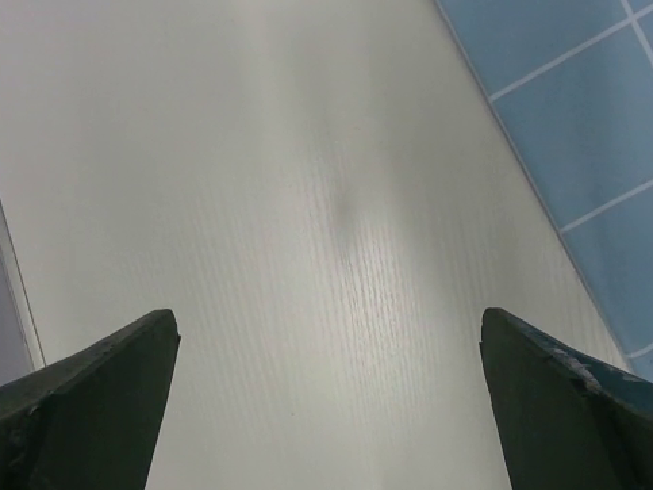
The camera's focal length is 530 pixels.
1. From the camera, how far is the spot at 16,440?
74 millimetres.
2. I want to know how far the spot at 16,440 is from the spot at 0,209.
386 millimetres.
3. I want the depth gap: how far behind the spot at 269,339 is the spot at 0,209?
60 millimetres.
4. Depth estimate for the spot at 257,290, please.
333 millimetres.
5. If you stretched a string from the spot at 460,460 straight to the spot at 77,84, how long would it be?
337 millimetres.
6. Can you tell how far the spot at 77,84 is from the camera?
330 millimetres.
7. How far into the scene is the spot at 460,460, counting from the camera?
329 millimetres.
8. What's the distance from my viewpoint to the spot at 514,479?
120 millimetres.
